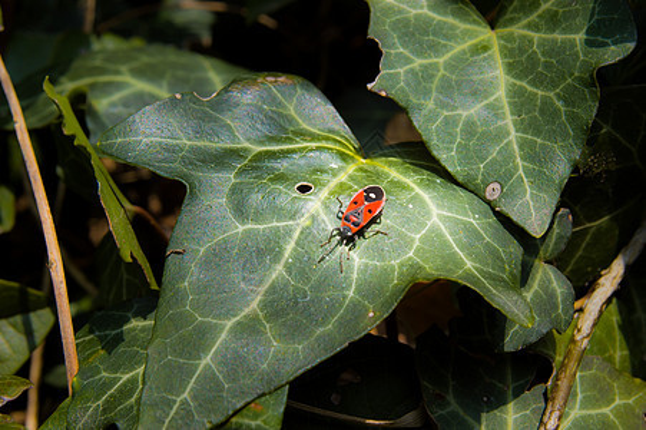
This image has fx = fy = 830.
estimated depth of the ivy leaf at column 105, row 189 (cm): 12.8
